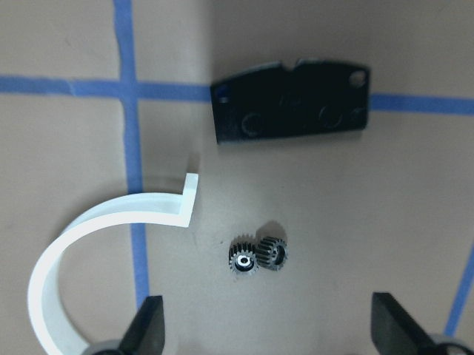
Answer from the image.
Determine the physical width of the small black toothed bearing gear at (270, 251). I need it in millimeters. Approximately 22 mm.
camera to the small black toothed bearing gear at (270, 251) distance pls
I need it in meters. Maybe 0.226 m.
